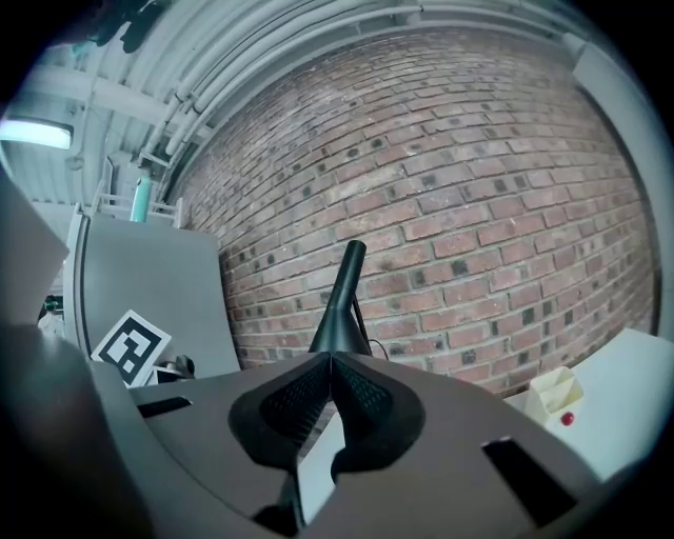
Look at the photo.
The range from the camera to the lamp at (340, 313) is 271 mm.
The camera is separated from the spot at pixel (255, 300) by 568 mm.
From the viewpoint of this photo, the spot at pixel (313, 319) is 472 mm away.
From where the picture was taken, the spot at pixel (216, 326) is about 491 mm away.
